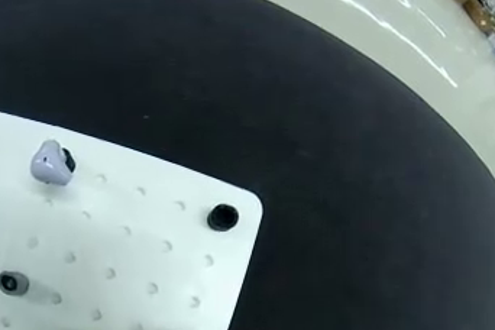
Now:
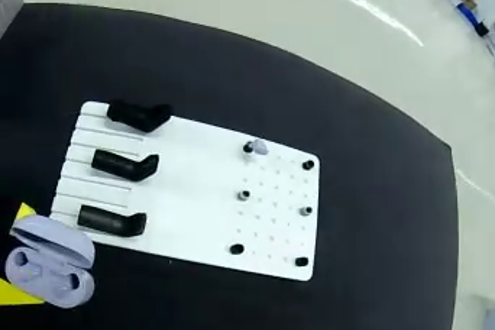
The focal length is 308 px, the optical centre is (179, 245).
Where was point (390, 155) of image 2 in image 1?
[433, 209]
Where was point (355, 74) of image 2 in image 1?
[382, 53]
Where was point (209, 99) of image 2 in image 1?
[35, 62]
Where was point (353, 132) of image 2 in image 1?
[369, 151]
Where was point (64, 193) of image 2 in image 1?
out of view
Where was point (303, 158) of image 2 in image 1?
[211, 200]
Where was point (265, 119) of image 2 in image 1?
[144, 98]
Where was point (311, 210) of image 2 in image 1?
out of view
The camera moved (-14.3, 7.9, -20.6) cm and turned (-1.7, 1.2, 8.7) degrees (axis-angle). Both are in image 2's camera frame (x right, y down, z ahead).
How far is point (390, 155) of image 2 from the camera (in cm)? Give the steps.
Match in image 1: (433, 209)
Lens distortion: too large to triangulate
Depth ≈ 38.9 cm
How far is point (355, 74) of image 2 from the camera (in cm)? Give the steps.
Match in image 1: (382, 53)
Lens distortion: too large to triangulate
Depth ≈ 40.4 cm
